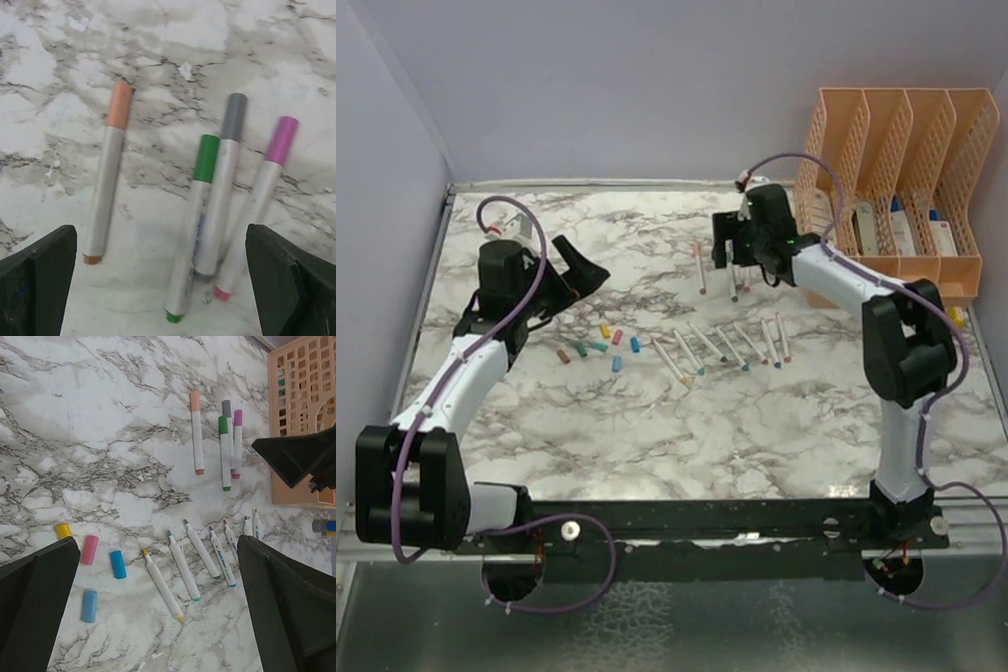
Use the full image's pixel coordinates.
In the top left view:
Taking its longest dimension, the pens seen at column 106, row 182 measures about 124 mm.
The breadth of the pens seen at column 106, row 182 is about 14 mm.
